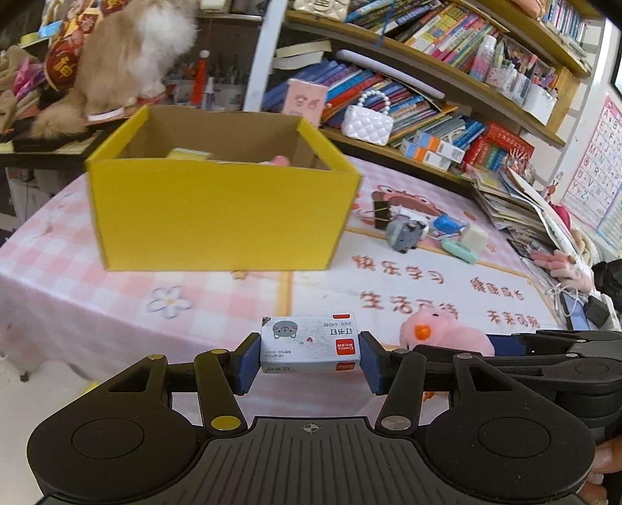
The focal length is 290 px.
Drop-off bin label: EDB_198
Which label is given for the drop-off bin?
The drop-off bin's label is EDB_198.
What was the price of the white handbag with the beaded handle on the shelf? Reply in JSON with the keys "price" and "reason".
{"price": null, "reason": "The photo can't show what the handbag cost, so I can't tell."}
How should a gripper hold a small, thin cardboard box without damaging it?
Gently, by its opposite sides, without crushing
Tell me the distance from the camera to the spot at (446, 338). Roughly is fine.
17 cm
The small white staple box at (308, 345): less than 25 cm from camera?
Yes
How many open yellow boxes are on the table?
There is one open yellow box on the table.
